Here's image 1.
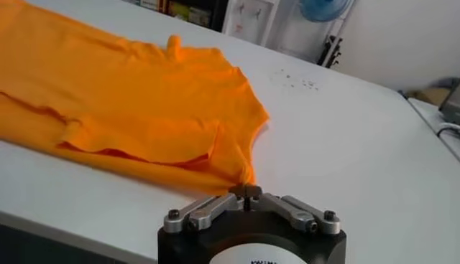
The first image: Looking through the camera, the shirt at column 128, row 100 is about thirty-three centimetres away.
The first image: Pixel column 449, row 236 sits twenty-nine centimetres from the camera.
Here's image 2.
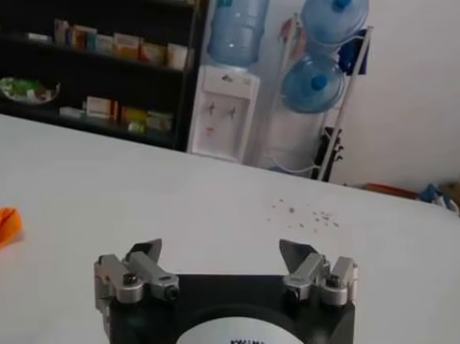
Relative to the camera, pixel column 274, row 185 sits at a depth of fifty-eight centimetres.
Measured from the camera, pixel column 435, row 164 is two hundred one centimetres away.
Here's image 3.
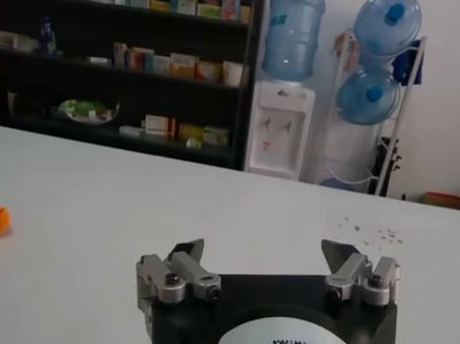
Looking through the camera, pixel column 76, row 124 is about one hundred ninety-two centimetres away.
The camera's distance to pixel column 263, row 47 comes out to one hundred seventy-three centimetres.
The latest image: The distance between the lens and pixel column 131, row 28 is one hundred eighty-eight centimetres.
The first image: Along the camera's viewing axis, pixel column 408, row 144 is forty-four centimetres out.
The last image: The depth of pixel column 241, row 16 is one hundred sixty-five centimetres.
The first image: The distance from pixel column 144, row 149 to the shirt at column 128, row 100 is ten centimetres.
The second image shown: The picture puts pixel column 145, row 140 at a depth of one hundred seventy-eight centimetres.
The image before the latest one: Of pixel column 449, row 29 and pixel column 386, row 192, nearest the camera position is pixel column 449, row 29.
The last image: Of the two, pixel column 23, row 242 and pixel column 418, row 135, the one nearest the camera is pixel column 23, row 242.
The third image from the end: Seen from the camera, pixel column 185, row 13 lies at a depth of one hundred seventy-five centimetres.
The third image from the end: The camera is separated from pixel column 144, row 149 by twenty-seven centimetres.
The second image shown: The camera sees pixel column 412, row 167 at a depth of two hundred two centimetres.
